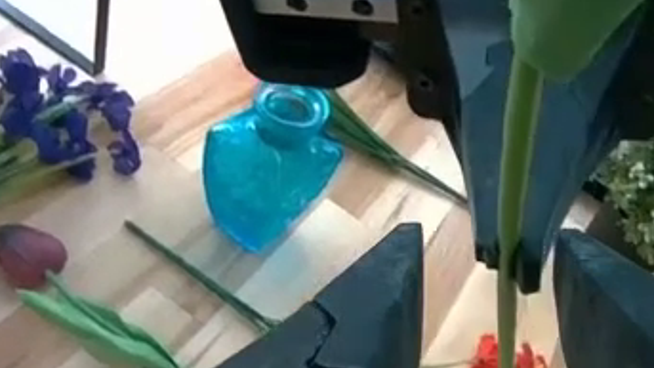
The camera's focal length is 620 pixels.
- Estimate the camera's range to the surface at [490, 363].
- ~17.1 inches.
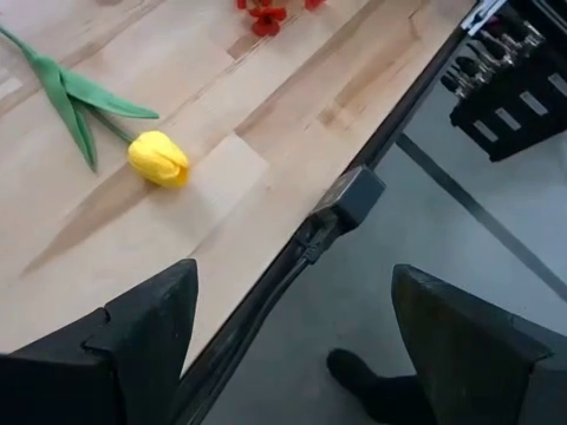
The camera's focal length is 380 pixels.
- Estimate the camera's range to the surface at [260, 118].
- ~13.3 inches.
